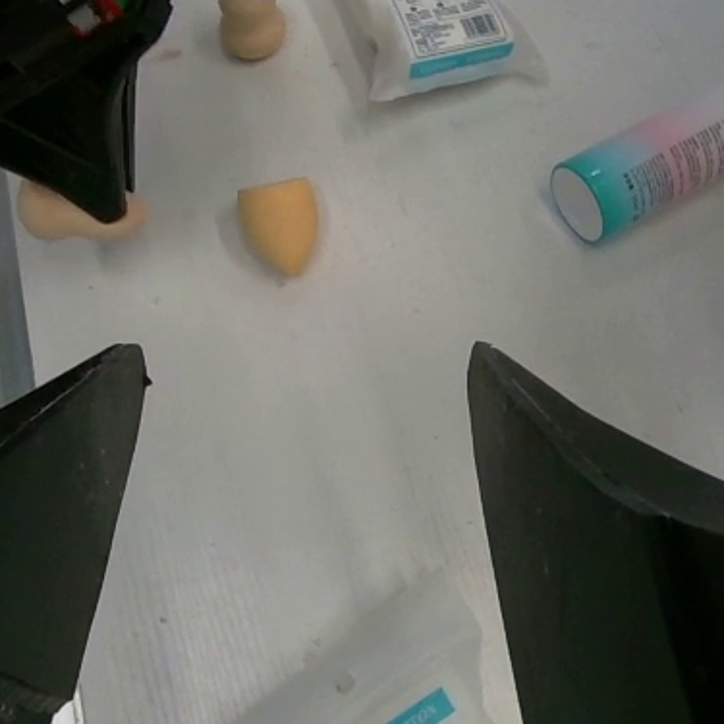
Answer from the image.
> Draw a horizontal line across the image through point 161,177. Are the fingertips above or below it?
Below.
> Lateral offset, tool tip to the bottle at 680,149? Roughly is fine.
0.17 m to the right.
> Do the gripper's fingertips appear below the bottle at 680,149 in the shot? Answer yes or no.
Yes.
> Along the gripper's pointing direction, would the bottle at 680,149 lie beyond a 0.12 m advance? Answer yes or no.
Yes.
